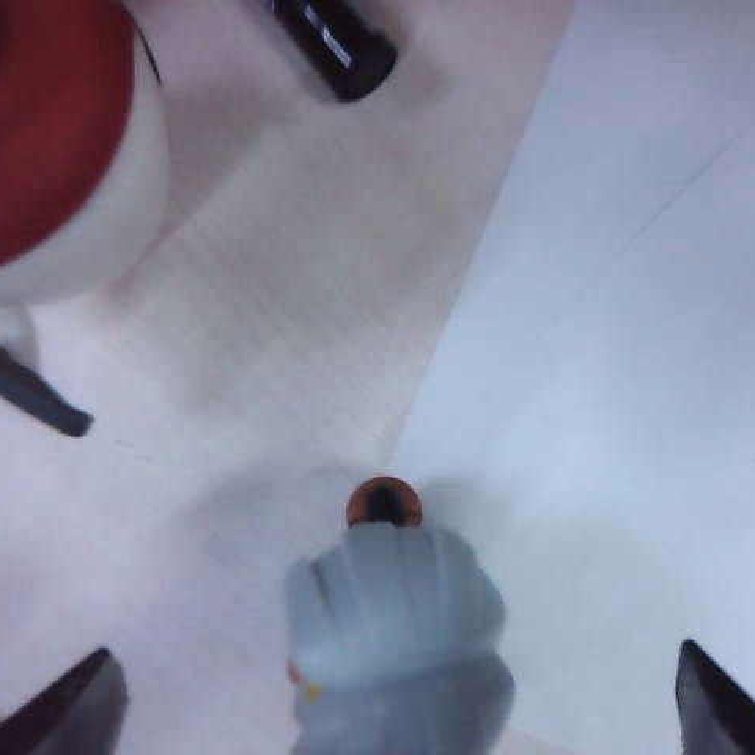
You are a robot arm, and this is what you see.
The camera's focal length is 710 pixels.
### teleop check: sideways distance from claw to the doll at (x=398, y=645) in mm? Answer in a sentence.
The TCP must translate sideways to align with the doll at (x=398, y=645), by 1 millimetre to the left.

